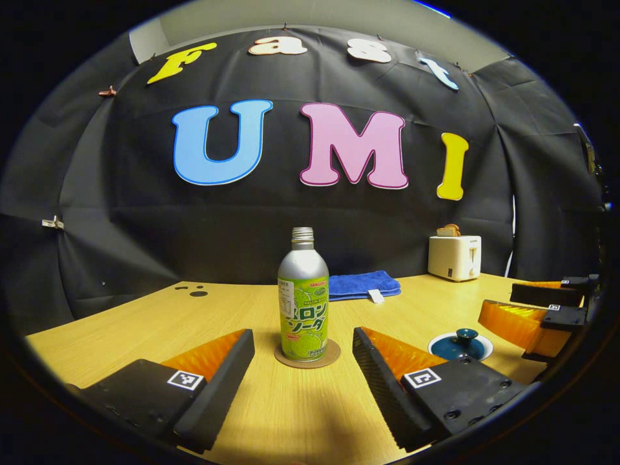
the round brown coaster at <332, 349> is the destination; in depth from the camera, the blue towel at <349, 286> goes closer
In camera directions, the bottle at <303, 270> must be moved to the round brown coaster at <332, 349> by 1.4in to the right, 4.9in down and 1.2in forward.
